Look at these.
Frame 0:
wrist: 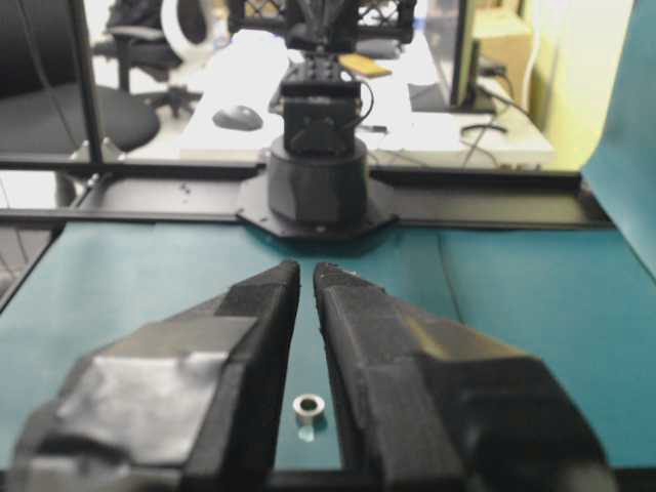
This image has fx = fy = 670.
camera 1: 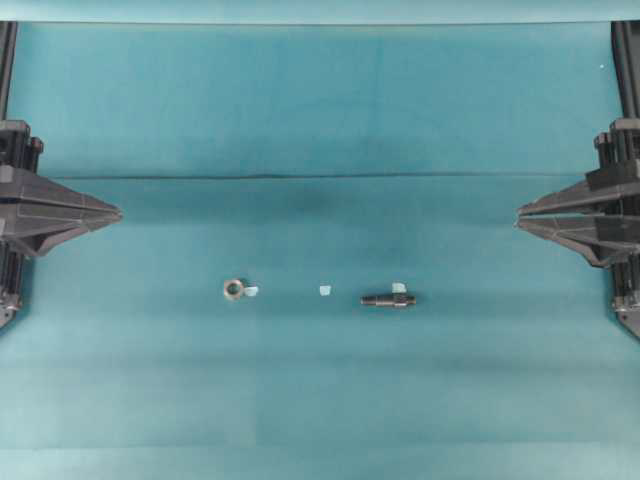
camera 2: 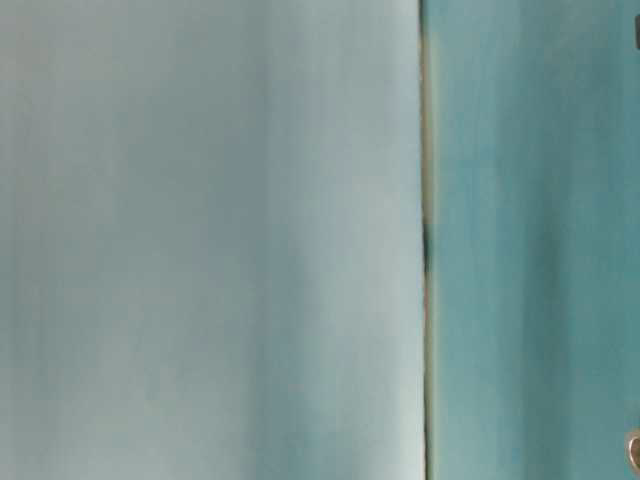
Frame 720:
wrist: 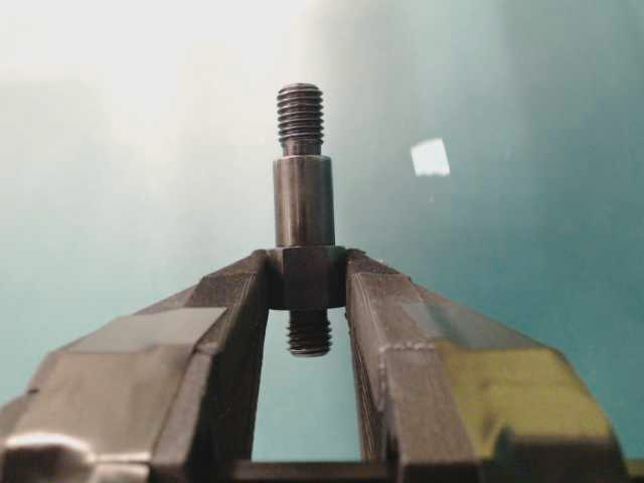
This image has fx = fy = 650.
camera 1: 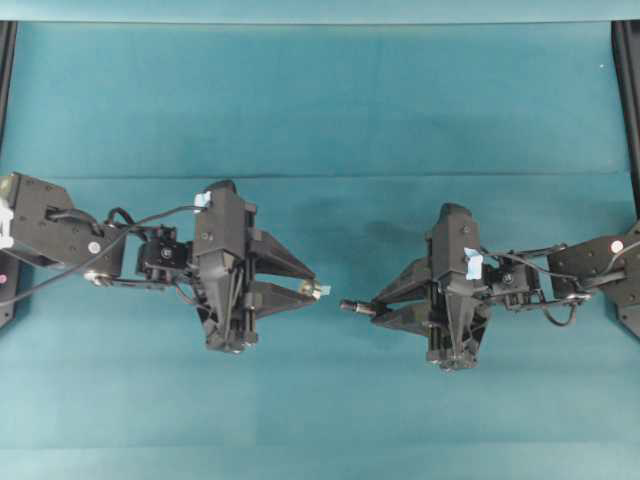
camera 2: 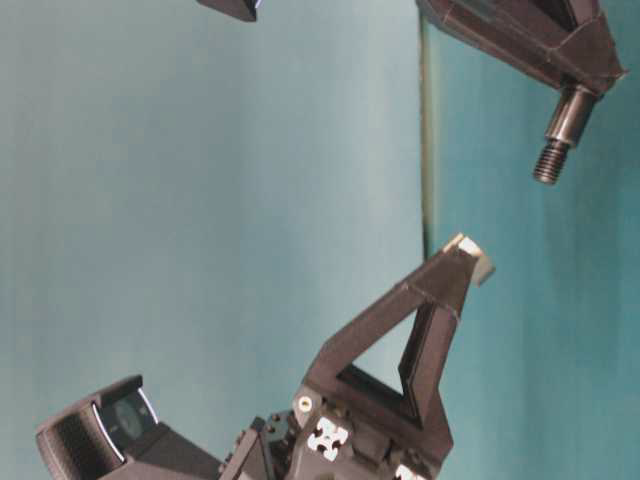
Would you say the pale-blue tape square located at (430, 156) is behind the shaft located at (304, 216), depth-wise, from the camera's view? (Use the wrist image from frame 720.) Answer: Yep
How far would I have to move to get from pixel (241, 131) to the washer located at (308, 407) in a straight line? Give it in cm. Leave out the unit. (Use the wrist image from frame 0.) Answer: 67.6
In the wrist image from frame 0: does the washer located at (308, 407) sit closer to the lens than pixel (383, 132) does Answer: Yep
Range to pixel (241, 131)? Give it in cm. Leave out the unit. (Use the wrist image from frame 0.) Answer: 111.2
